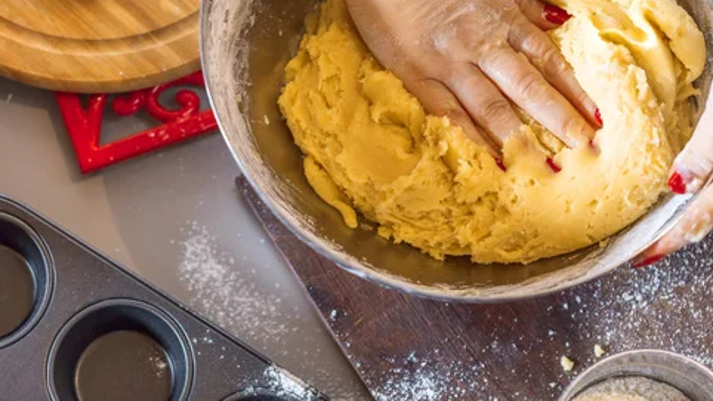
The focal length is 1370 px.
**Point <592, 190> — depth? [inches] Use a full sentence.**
Along the camera's viewing axis, point <592, 190> is 32.0 inches out.

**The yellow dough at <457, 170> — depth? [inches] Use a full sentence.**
In camera coordinates, the yellow dough at <457, 170> has a depth of 32.2 inches.

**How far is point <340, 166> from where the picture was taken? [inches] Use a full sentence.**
The image puts point <340, 166> at a depth of 32.5 inches.

